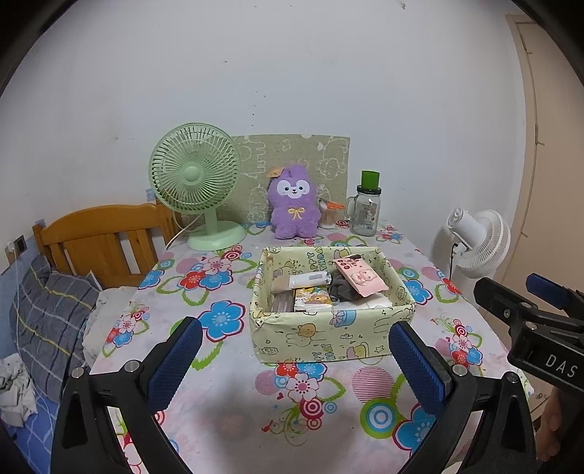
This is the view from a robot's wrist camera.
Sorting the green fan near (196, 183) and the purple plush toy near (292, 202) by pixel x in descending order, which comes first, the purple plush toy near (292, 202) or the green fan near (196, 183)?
the purple plush toy
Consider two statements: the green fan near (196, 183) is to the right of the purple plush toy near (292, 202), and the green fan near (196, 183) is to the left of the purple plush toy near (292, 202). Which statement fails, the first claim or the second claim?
the first claim
